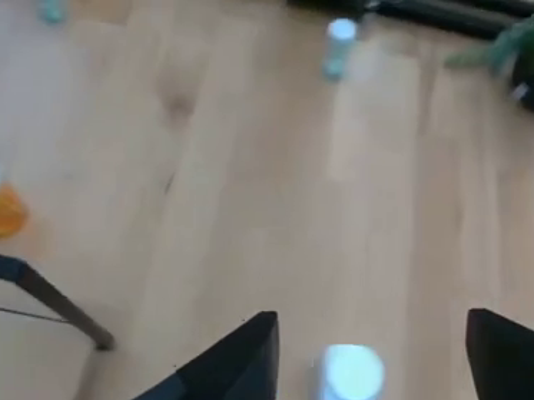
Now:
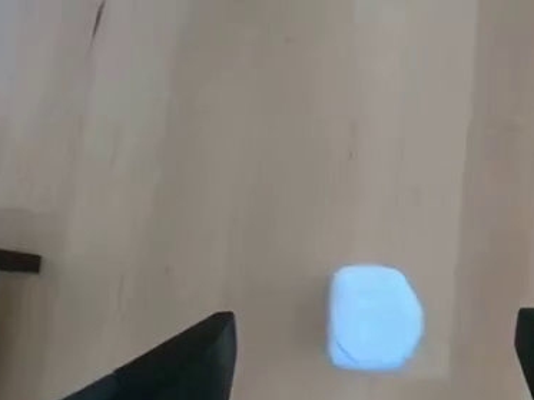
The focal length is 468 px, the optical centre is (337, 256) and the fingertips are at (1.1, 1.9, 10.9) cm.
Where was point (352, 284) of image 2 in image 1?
[341, 348]
